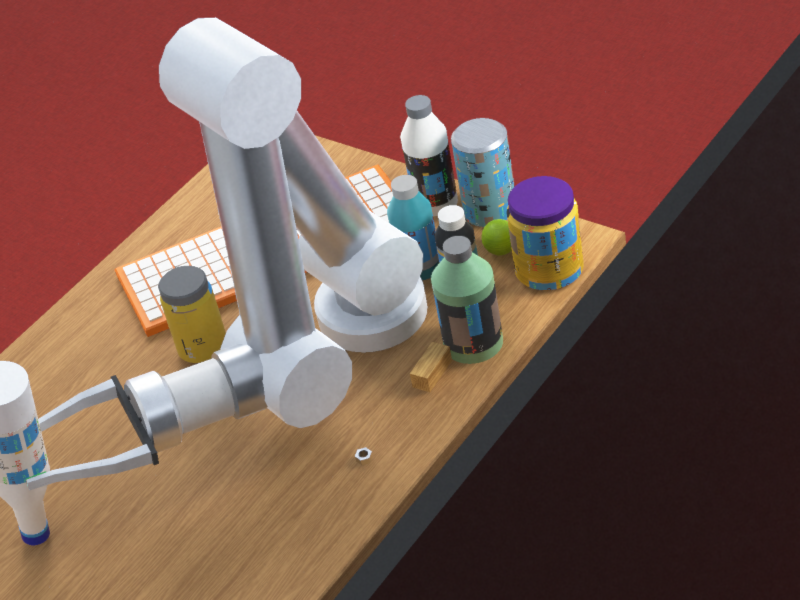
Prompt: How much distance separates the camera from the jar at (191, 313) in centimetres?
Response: ~193 centimeters.

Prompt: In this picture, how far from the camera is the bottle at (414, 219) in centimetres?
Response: ~197 centimeters.

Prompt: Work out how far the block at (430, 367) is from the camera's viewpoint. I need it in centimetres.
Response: ~189 centimeters.

